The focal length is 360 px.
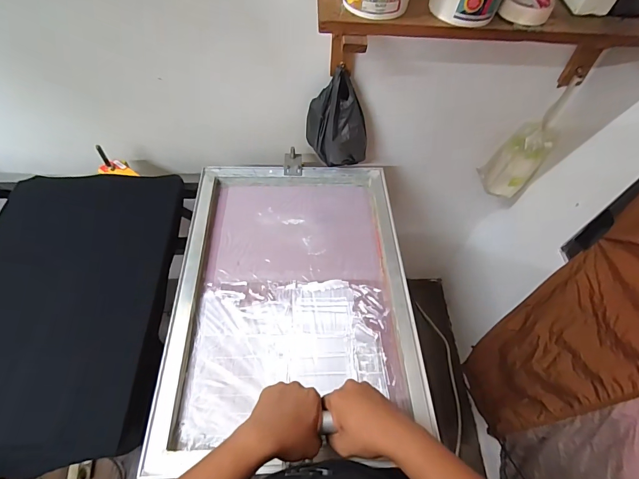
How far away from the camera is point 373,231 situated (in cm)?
84.0

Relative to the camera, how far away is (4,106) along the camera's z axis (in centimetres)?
95.4

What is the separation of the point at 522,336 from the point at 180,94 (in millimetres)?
1187

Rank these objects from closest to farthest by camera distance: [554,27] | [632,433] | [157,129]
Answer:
[554,27] → [632,433] → [157,129]

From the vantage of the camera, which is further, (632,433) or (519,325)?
(519,325)

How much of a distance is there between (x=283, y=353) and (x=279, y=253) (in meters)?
0.227

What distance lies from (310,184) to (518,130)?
23.91 inches

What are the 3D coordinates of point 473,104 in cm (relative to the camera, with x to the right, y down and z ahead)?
(45.2, -39.8, 104.6)

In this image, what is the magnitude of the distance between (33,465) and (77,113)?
85.3 centimetres

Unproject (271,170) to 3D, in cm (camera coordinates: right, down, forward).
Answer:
(-12.4, -17.8, 91.7)

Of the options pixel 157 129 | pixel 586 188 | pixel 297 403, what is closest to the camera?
pixel 297 403

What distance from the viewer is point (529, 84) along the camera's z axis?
91.5 centimetres

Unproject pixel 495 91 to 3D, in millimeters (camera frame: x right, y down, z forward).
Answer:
(488, -411, 987)

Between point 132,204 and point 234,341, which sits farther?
point 132,204

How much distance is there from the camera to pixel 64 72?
0.904 meters

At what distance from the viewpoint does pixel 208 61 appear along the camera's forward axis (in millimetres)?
961

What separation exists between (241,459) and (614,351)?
0.773 m

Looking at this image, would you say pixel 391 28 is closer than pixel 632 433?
Yes

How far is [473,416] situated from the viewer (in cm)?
137.5

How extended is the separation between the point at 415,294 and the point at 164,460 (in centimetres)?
134.7

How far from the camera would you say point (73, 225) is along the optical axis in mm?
792

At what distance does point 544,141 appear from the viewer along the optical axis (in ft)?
3.043

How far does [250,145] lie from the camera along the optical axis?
1.115 metres
